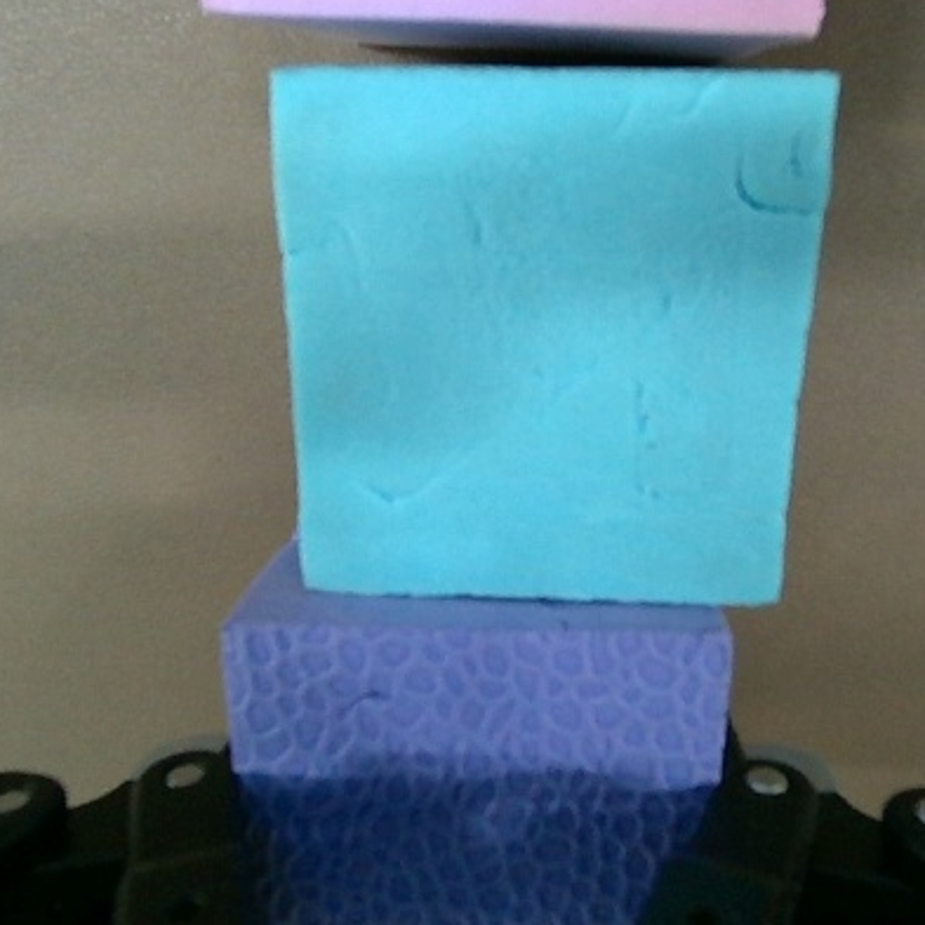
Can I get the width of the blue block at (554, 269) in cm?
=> 5.6 centimeters
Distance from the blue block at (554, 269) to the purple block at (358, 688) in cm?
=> 5.4 centimeters
